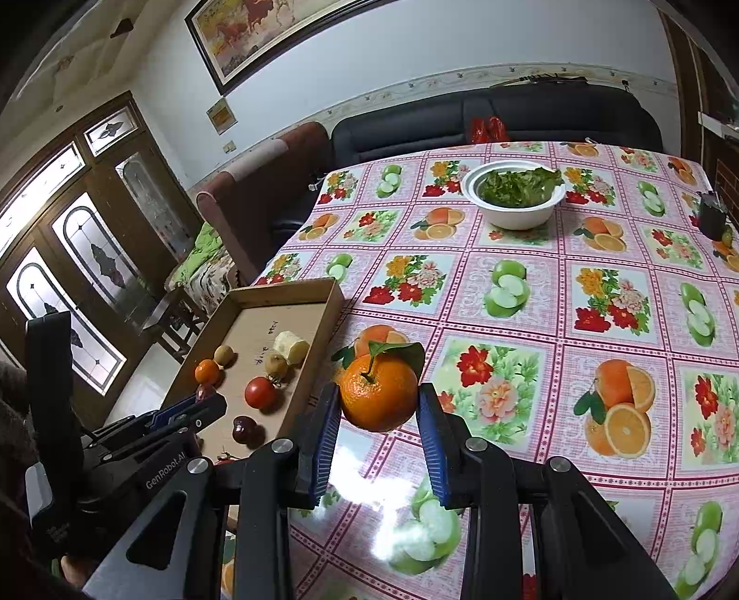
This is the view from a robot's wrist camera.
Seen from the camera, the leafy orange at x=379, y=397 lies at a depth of 104 mm.
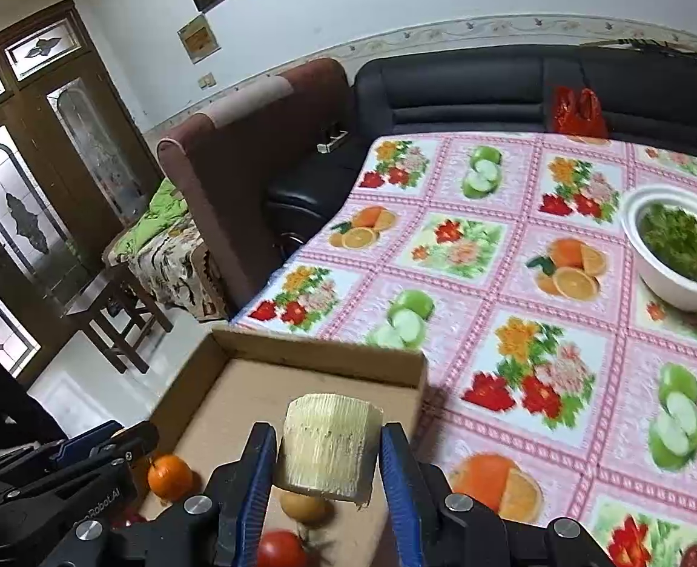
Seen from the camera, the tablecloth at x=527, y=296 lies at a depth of 303 mm.
